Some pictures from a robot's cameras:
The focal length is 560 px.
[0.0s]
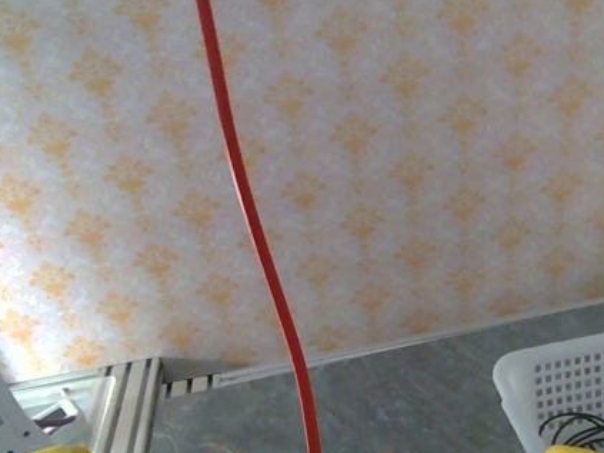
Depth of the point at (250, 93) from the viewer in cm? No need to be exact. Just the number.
68
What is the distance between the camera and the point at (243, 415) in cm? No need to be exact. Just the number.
69
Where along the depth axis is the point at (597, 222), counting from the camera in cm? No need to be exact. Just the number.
80
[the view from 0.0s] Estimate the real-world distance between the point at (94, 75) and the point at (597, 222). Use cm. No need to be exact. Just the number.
70
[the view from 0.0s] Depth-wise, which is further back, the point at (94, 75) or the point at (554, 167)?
point at (554, 167)
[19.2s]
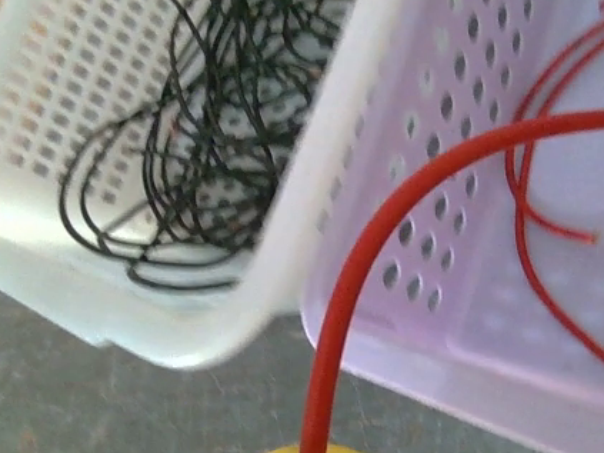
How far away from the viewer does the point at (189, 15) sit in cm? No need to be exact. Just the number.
36
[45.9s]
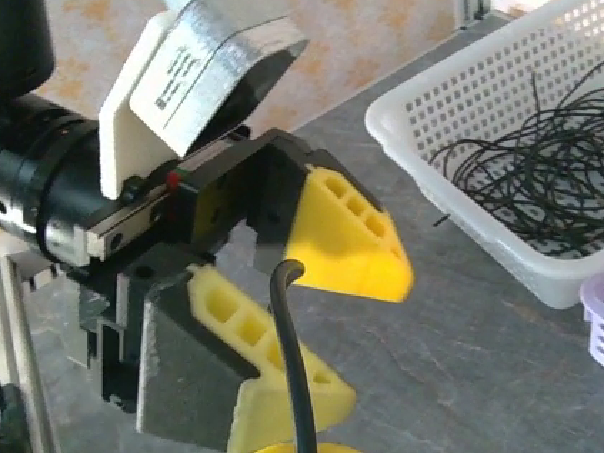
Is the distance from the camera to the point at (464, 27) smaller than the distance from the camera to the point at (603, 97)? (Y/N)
N.
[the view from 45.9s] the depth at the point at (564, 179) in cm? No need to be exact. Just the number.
51
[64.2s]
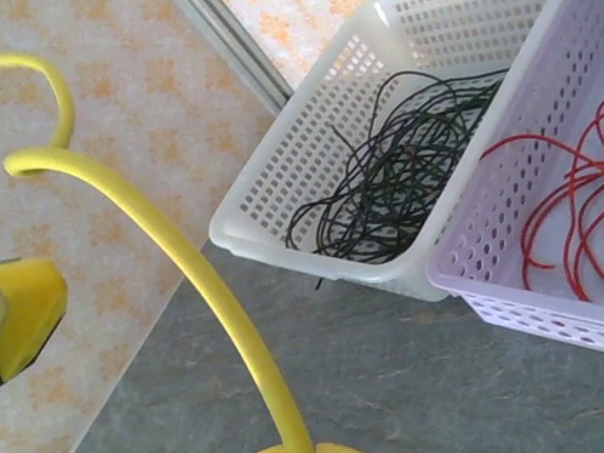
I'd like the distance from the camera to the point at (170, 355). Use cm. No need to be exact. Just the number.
65
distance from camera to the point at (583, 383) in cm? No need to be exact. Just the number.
35
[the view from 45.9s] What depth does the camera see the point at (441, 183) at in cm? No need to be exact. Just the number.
42
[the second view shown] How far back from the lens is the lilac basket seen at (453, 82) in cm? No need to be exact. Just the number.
18
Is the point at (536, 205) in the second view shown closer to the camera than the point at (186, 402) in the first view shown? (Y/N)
Y.
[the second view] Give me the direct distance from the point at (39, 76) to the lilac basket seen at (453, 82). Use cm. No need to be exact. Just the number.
24
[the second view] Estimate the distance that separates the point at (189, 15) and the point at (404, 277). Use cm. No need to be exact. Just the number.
25
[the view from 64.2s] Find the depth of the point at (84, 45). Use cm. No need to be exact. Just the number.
72
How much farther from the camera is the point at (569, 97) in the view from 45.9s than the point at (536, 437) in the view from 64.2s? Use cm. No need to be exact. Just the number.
23
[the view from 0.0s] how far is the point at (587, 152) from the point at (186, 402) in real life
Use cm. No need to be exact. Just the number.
64
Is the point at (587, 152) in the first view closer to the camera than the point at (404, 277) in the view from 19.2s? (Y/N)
N.
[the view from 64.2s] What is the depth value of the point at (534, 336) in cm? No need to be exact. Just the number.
40
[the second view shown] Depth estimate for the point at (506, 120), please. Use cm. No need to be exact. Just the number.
22
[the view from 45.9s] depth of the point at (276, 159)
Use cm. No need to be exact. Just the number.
24
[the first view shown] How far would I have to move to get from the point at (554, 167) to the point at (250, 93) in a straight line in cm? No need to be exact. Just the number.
42
